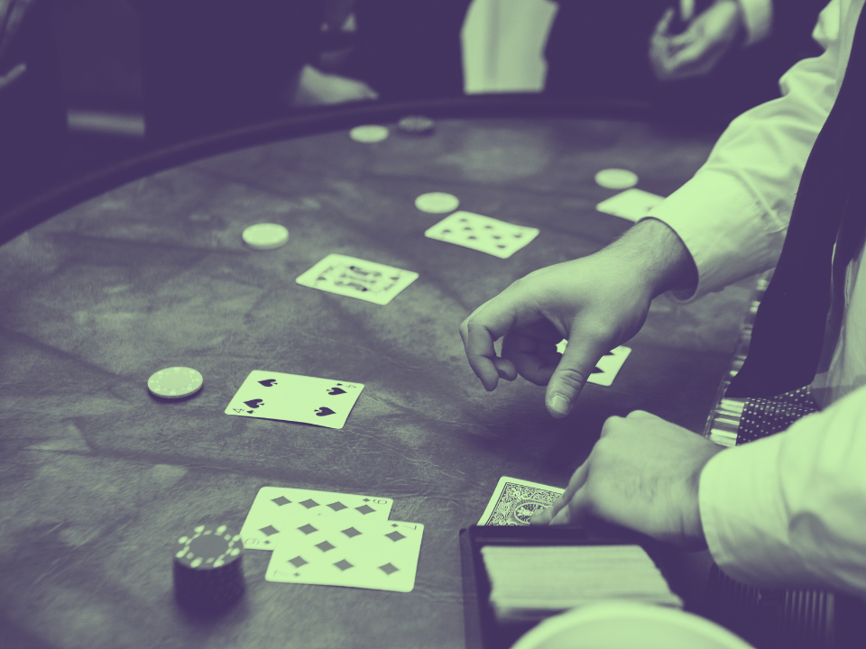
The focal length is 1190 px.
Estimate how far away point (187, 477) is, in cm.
75.4
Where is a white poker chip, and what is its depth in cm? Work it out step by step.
Pixel: (175, 382)
Endpoints: (147, 385), (203, 379)
Size in pixels = sqrt((203 - 147)^2 + (385 - 379)^2) = 56 px
True size ≈ 4.0 cm
Depth = focal length * true size / size in pixels = 1190 * 4.0 / 56 = 85.0 cm
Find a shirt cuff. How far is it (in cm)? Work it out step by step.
Pixel: (750, 517)
Endpoints: (731, 449), (770, 586)
Size in pixels = sqrt((770 - 731)^2 + (586 - 449)^2) = 142 px
True size ≈ 7.2 cm
Depth = focal length * true size / size in pixels = 1190 * 7.2 / 142 = 60.3 cm
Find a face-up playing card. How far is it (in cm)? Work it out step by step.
Pixel: (349, 553)
Endpoints: (271, 555), (419, 552)
Size in pixels = sqrt((419 - 271)^2 + (555 - 552)^2) = 148 px
True size ≈ 8.6 cm
Depth = focal length * true size / size in pixels = 1190 * 8.6 / 148 = 69.1 cm
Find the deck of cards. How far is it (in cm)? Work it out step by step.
Pixel: (569, 579)
Endpoints: (490, 580), (663, 577)
Size in pixels = sqrt((663 - 490)^2 + (580 - 577)^2) = 173 px
True size ≈ 8.5 cm
Depth = focal length * true size / size in pixels = 1190 * 8.5 / 173 = 58.5 cm
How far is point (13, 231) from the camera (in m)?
1.066
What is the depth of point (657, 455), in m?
0.660
